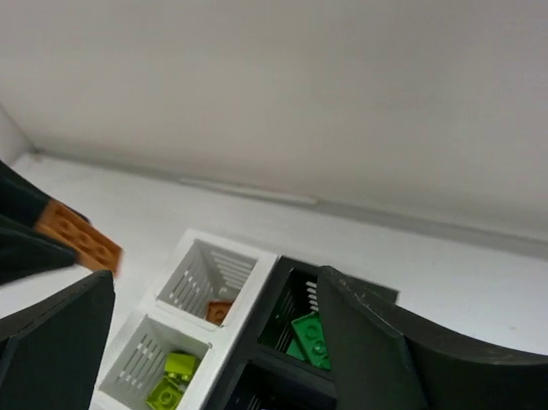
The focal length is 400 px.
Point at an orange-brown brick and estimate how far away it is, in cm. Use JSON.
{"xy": [98, 253], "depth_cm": 28.8}
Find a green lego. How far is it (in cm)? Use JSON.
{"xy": [181, 365], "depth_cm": 40.8}
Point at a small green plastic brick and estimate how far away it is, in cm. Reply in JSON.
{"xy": [165, 397], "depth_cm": 40.8}
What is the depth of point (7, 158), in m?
0.825
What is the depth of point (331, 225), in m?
0.539
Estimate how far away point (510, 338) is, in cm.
40.0
